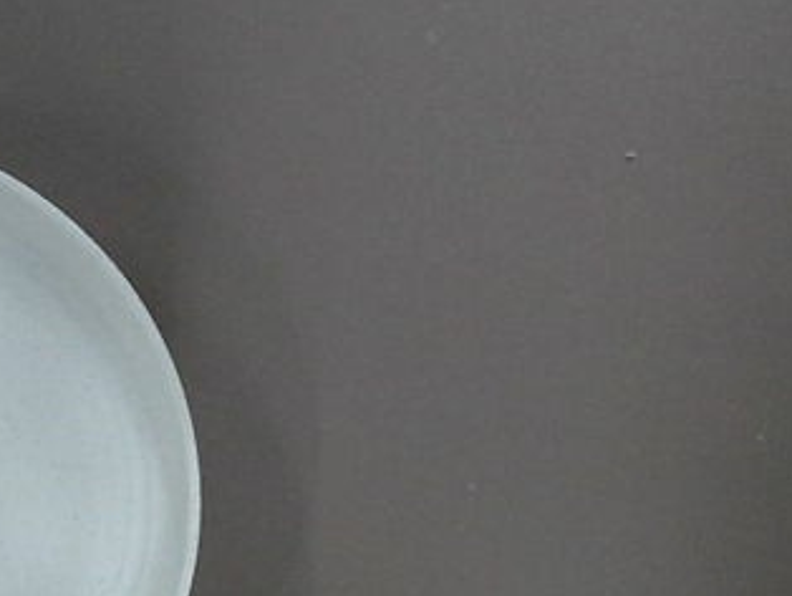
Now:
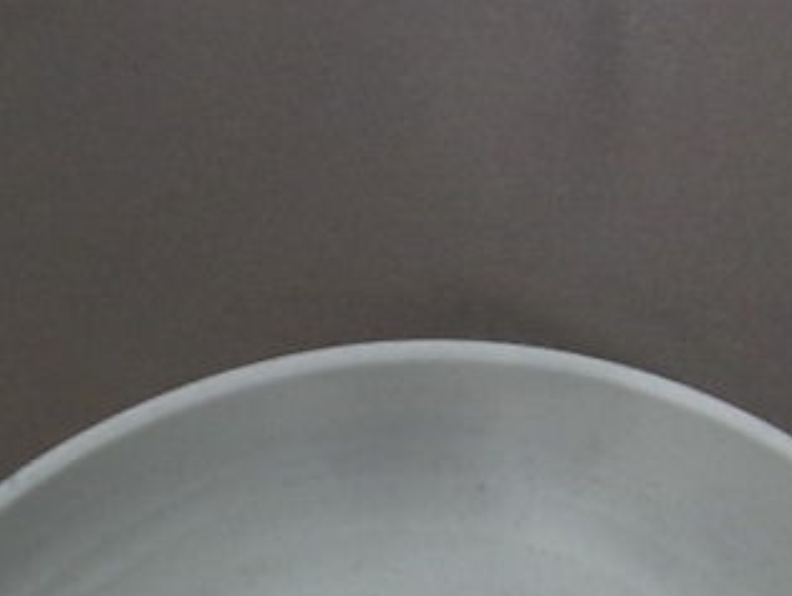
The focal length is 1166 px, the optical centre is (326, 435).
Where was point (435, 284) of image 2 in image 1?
out of view
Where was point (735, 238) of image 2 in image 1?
[72, 88]
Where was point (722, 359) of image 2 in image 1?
[59, 159]
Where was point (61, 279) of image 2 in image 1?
out of view
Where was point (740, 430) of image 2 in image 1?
[4, 182]
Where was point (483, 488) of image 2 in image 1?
out of view
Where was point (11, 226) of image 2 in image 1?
out of view
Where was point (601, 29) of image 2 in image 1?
out of view
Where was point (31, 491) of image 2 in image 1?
out of view
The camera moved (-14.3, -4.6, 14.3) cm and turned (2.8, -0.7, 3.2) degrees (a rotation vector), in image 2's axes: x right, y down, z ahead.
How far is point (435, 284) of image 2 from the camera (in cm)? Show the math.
In image 1: out of view, so can't triangulate
Depth ~ 19.4 cm
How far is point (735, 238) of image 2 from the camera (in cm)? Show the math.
In image 1: (72, 88)
Lens distortion: small
Corrected for the turn = (72, 88) rotated by (-2.8, 0.7, -3.2) degrees = (73, 164)
Shift in x = 73 - 735 = -662 px
Pixels from centre = 73 - 326 = -253 px
Depth = (focal length * move right - pixels from centre * move ahead) / shift = (1166 * (-14.3) - (-253) * 14.3) / (-662) = (-16673.8 - (-3617.9)) / (-662) = -13055.9 / (-662) = 19.7 cm
